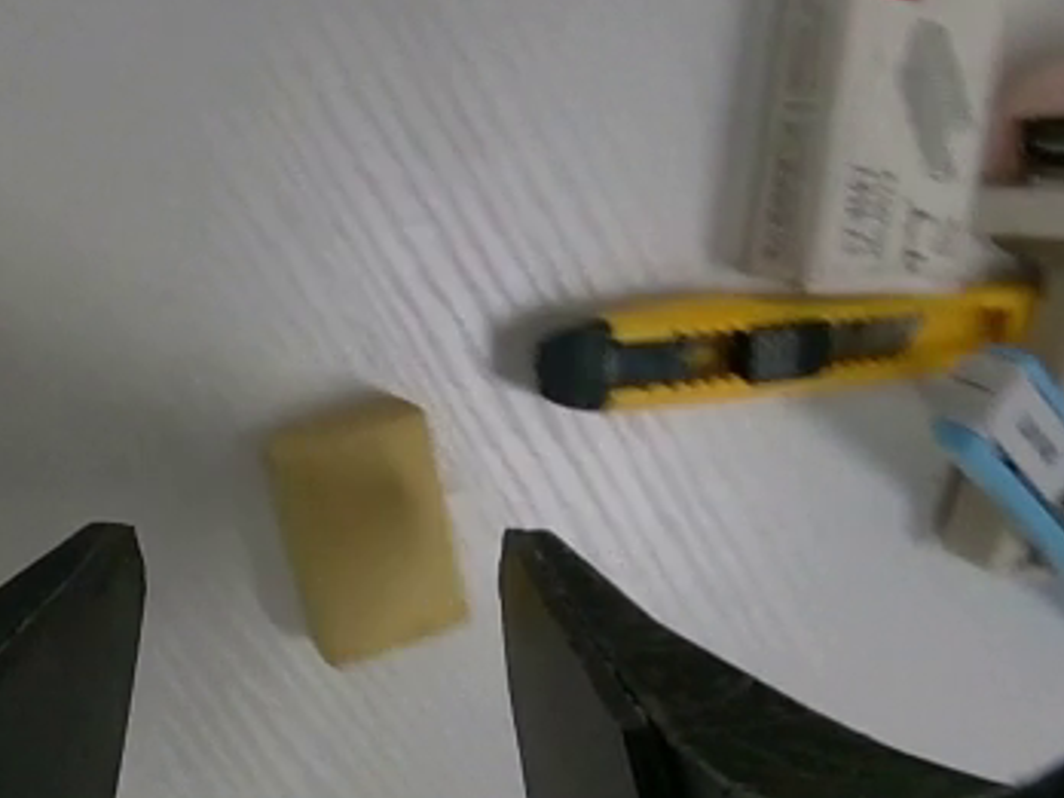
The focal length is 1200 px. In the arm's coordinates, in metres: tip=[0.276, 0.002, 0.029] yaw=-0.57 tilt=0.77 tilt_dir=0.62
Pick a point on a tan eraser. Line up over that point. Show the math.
Tan eraser: pixel (359, 493)
Spot straight below the gripper: (288, 524)
Error right in the picture ≈ 0.009 m
Error up in the picture ≈ 0.004 m
Picture right, in the arm's axes = (cos(yaw), sin(yaw)) = (cos(-0.57), sin(-0.57)) = (0.842, -0.540)
Picture up, in the arm's axes = (-sin(yaw), cos(yaw)) = (0.540, 0.842)
Move = error right * picture right + error up * picture up = 0.009 * (0.842, -0.540) + 0.004 * (0.540, 0.842) = (0.010, -0.001) m
Goal = tip + move = (0.276, 0.002) + (0.010, -0.001) = (0.286, 0.001) m
Length of the move = sqrt(0.010^2 + (-0.001)^2) = 0.010 m
Lined up before the move (within 0.02 m)? 0.010 < 0.02, so yes
